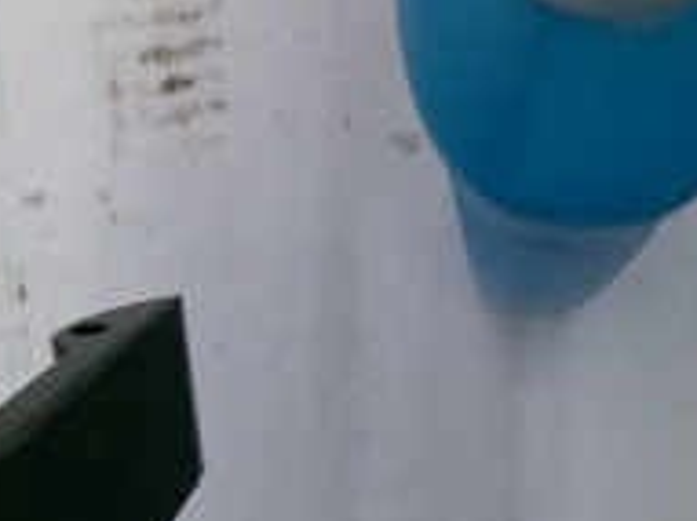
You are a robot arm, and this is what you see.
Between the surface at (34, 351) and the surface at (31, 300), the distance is 0.7 in.
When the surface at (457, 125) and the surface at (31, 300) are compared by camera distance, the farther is the surface at (31, 300).
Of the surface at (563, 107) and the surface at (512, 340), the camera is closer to the surface at (563, 107).
